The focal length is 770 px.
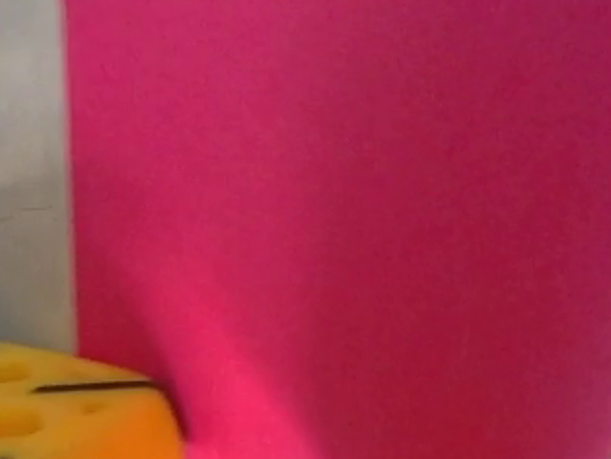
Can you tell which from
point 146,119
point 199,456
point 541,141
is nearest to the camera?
point 541,141

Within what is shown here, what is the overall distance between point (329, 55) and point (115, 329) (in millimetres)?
65

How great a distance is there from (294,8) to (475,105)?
2.5cm

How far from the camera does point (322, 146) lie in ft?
0.336

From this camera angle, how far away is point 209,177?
0.112m

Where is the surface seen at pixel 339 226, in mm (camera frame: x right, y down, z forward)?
(4, 0, 106)

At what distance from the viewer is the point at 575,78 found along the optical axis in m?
0.087

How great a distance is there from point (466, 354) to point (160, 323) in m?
0.051

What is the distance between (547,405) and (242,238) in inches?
1.87

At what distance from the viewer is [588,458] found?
0.104 m

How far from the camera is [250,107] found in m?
0.105

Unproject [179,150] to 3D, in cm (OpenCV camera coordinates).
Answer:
(-1.9, -1.2, 11.2)

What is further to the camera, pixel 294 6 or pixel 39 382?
pixel 39 382

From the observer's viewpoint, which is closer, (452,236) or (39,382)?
(452,236)

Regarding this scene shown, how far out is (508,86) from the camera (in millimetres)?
90

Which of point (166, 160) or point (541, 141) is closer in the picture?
point (541, 141)

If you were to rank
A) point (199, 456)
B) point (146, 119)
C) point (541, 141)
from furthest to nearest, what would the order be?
point (199, 456) > point (146, 119) > point (541, 141)

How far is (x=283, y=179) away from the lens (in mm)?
107

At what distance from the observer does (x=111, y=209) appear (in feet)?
0.402

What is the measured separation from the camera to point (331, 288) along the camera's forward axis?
0.110 metres

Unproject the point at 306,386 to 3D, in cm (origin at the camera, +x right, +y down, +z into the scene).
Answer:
(0.0, 2.4, 11.9)

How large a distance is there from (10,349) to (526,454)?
0.092 metres

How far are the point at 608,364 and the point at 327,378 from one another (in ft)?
0.128
